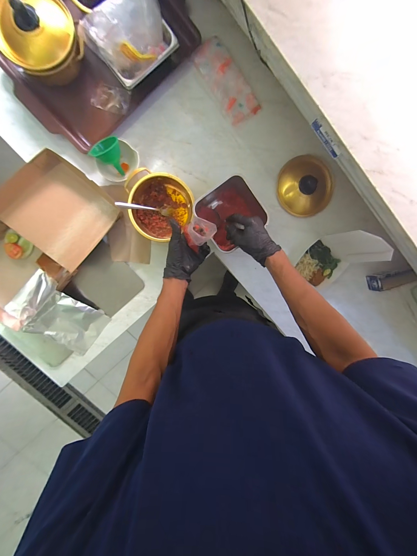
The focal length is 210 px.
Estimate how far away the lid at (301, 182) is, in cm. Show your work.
Edges: (305, 154), (305, 217)
Physical size ~ 19.2 cm
Apparent size = 217 - 154 = 63 px
Depth = focal length * physical size / apparent size = 210 * 19.2 / 63 = 64.0 cm
